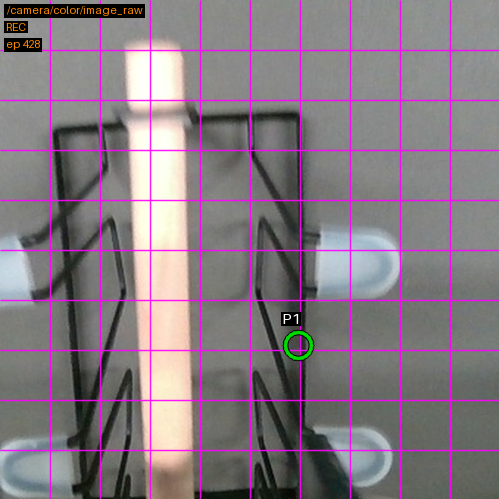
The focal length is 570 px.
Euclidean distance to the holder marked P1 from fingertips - 18.4 cm.
